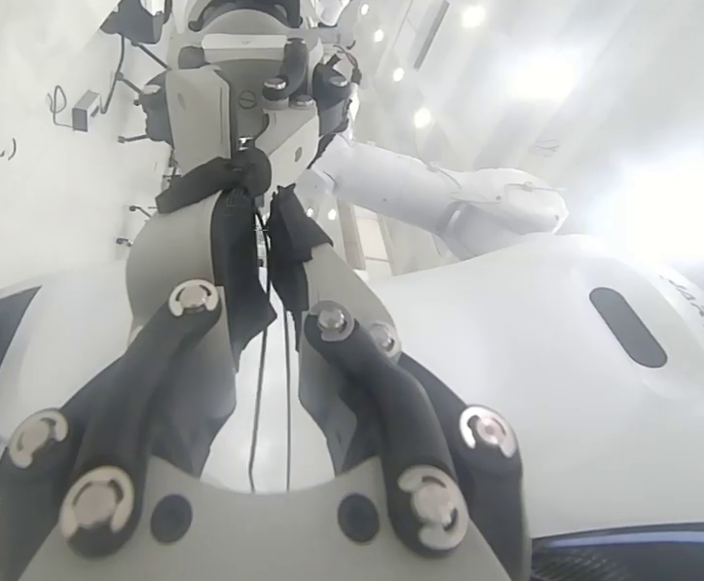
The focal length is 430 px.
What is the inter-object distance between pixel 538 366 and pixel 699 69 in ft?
16.442

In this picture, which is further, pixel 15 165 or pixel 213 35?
pixel 15 165

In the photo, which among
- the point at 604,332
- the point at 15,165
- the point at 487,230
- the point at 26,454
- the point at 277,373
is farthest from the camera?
the point at 15,165

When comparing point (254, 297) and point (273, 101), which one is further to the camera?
point (273, 101)

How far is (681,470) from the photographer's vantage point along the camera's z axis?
1.141 ft

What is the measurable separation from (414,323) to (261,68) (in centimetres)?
27.1

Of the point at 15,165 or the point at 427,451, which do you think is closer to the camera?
the point at 427,451

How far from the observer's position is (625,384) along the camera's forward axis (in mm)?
363

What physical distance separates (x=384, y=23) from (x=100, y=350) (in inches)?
275.89

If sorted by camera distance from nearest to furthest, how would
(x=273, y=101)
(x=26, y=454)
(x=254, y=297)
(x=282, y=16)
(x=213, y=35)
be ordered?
(x=26, y=454)
(x=254, y=297)
(x=273, y=101)
(x=213, y=35)
(x=282, y=16)

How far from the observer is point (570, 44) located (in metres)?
4.625

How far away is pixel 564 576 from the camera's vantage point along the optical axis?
0.394m

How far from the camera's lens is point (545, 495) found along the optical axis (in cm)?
34.8

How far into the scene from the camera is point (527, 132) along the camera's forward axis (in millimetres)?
5131

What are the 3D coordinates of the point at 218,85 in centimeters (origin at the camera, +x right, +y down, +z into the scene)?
(-3.9, -6.0, 11.3)

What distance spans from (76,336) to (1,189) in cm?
172.5

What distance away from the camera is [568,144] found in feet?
15.955

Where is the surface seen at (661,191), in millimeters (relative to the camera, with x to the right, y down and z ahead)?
(2723, -975, 4381)

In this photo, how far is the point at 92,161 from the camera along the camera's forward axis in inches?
90.83

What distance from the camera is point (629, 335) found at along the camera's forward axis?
38.5 cm

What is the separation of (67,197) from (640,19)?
5.153 meters

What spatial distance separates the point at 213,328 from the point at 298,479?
0.245 meters

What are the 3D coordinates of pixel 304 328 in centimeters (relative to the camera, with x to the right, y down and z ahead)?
(-1.1, 0.7, 9.5)
